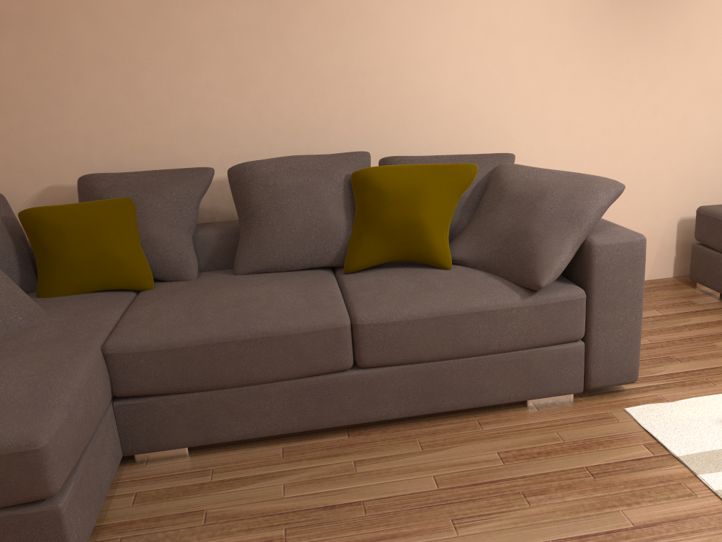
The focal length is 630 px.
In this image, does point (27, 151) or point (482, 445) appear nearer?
point (482, 445)

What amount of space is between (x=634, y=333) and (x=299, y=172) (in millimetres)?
1785

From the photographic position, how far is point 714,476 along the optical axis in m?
2.26

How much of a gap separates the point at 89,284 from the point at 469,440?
194cm

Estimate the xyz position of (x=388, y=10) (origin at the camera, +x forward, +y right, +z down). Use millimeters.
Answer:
(3619, 161, -1504)

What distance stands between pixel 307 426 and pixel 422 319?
2.21ft

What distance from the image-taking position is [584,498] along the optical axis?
7.25ft

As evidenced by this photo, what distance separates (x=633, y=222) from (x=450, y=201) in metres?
1.83

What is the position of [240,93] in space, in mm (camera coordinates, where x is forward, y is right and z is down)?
(3632, -702, -1030)

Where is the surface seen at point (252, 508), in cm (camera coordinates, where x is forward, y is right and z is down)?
(230, -40, 87)

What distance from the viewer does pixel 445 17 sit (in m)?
3.67

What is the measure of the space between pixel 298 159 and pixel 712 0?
109 inches

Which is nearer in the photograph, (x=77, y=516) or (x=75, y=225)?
(x=77, y=516)

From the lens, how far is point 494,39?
3.74 m

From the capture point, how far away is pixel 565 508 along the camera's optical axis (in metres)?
2.17

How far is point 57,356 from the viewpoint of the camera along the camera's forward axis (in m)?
2.35

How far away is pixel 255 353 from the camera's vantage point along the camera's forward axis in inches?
99.8

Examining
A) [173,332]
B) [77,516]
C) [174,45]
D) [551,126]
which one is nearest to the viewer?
[77,516]

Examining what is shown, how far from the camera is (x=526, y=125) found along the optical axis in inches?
154

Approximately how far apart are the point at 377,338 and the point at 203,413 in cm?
78

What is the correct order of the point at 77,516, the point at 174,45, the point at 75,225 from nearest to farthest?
the point at 77,516 < the point at 75,225 < the point at 174,45

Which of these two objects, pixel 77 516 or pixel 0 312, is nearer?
pixel 77 516

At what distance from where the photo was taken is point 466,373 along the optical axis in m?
2.70
